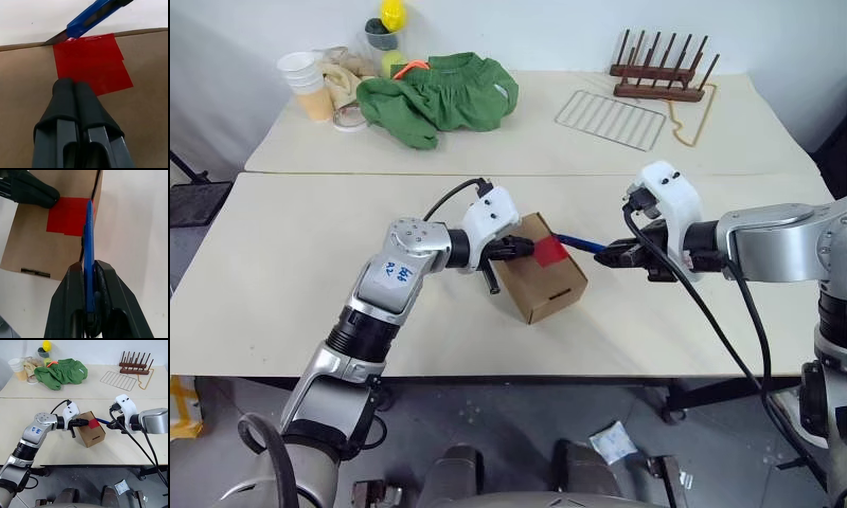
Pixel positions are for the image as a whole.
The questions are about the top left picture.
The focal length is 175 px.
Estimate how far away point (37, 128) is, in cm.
6.4
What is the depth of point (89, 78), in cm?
11.7
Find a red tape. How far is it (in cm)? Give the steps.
Pixel: (93, 63)
Endpoints: (57, 74), (123, 57)
Apparent size = sqrt((123 - 57)^2 + (74 - 57)^2) = 68 px
Actual size ≈ 4.9 cm
Depth = focal length * actual size / apparent size = 175 * 4.9 / 68 = 12.6 cm
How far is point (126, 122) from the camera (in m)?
0.10
